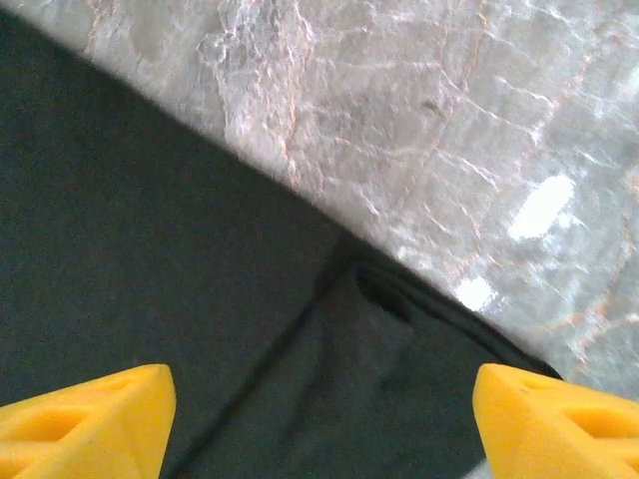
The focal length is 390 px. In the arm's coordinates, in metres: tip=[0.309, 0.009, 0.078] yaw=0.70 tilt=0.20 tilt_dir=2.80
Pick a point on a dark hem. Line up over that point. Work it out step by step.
Dark hem: at (379, 300)
Spot straight below the gripper: (341, 277)
Gap right in the image ≈ 0.016 m
Gap up in the image ≈ -0.009 m
Image right, in the arm's axes = (cos(yaw), sin(yaw)) = (cos(0.70), sin(0.70)) = (0.765, 0.644)
Image up, in the arm's axes = (-sin(yaw), cos(yaw)) = (-0.644, 0.765)
Move = gap right × image right + gap up × image up = 0.016 × (0.765, 0.644) + (-0.009) × (-0.644, 0.765) = (0.018, 0.003) m
Goal = tip + move = (0.309, 0.009) + (0.018, 0.003) = (0.327, 0.012) m
Distance to move = √(0.018² + 0.003²) = 0.018 m
Lined up to begin with (within 0.02 m)? 0.018 < 0.02, so yes
